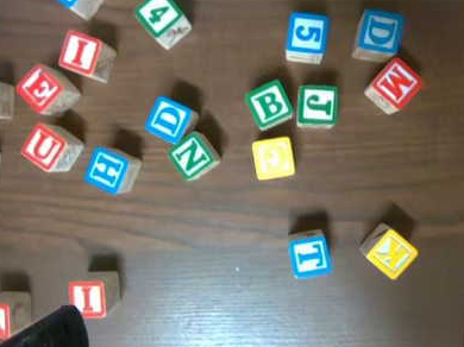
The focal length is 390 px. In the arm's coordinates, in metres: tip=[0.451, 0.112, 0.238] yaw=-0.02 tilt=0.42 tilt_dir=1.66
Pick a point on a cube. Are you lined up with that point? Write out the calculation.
Cube: pixel (162, 18)
Where the gripper would land: (279, 222)
Error right in the picture ≈ -0.093 m
Error up in the picture ≈ 0.165 m
Picture right, in the arm's axes = (cos(yaw), sin(yaw)) = (cos(-0.02), sin(-0.02)) = (1.000, -0.020)
Picture up, in the arm's axes = (-sin(yaw), cos(yaw)) = (0.020, 1.000)
Move = error right × picture right + error up × picture up = -0.093 × (1.000, -0.020) + 0.165 × (0.020, 1.000) = (-0.090, 0.167) m
Goal = tip + move = (0.451, 0.112) + (-0.090, 0.167) = (0.361, 0.279) m
Distance to move = √((-0.090)² + 0.167²) = 0.190 m
Lined up (within 0.02 m)? 0.190 ≥ 0.02, so no
